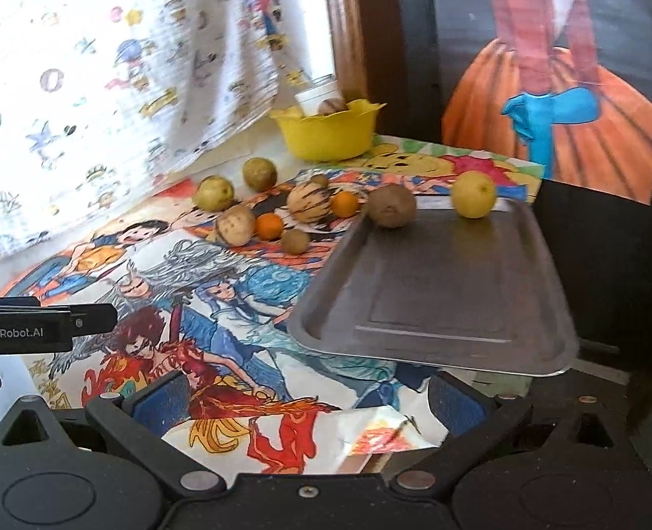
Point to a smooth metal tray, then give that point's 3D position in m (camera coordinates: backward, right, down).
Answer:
[443, 301], at (-0.284, 0.094, 0.028)

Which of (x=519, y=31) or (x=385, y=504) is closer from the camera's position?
(x=385, y=504)

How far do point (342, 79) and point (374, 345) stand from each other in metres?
0.68

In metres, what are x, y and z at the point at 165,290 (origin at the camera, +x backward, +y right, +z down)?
(-0.334, -0.155, 0.024)

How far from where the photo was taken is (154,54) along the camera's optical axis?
16.94 inches

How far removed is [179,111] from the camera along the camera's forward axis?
503 millimetres

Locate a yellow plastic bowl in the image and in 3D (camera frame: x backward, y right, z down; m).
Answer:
(329, 135), at (-0.612, 0.008, -0.223)

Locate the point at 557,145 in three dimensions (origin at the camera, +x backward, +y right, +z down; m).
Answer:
(-0.738, 0.567, -0.298)

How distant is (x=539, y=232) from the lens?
33.2 centimetres

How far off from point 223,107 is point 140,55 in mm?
191

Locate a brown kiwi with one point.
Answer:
[392,206]

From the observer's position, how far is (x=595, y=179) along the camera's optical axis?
0.72 m

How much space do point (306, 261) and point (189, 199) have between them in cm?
30.7

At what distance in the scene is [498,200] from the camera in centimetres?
41.2

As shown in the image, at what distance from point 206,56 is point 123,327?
494 millimetres

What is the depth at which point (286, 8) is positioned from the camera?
66.0cm

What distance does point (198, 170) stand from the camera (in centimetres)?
60.4

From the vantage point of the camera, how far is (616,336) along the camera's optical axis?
2.723 feet

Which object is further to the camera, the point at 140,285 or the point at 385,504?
the point at 140,285
